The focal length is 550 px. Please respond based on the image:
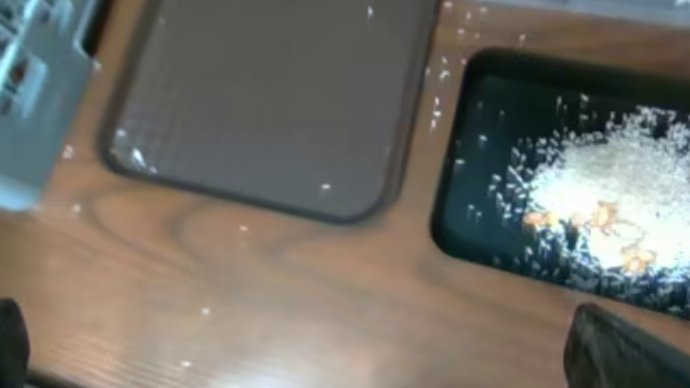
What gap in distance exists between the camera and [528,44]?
51.6 cm

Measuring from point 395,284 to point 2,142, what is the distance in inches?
14.50

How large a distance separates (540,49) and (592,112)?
0.07 m

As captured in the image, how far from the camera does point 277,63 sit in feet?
1.75

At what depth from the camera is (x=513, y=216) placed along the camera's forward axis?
48.1 centimetres

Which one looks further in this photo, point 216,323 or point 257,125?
point 257,125

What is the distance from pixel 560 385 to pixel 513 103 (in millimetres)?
234

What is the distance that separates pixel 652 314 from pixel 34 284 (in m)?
0.53

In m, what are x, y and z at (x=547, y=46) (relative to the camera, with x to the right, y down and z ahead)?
(0.185, -0.137, 0.514)

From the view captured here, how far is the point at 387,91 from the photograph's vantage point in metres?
0.52

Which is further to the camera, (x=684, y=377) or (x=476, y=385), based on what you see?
(x=476, y=385)

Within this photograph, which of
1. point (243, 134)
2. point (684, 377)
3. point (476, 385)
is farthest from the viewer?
point (243, 134)

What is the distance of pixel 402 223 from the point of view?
1.596 feet

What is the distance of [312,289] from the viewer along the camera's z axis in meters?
0.48

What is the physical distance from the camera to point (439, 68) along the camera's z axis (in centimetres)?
51.9

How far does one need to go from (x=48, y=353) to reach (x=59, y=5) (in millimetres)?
326

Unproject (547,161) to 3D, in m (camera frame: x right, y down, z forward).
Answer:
(0.172, -0.029, 0.489)

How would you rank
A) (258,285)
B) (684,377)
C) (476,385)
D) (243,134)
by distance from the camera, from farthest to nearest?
1. (243,134)
2. (258,285)
3. (476,385)
4. (684,377)

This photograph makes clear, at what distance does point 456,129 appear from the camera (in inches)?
19.78

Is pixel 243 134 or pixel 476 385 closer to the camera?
pixel 476 385

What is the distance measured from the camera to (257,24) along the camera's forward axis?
0.54 metres

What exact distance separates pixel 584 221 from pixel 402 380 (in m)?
0.20

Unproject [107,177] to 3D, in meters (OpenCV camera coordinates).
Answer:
(-0.235, -0.015, 0.520)
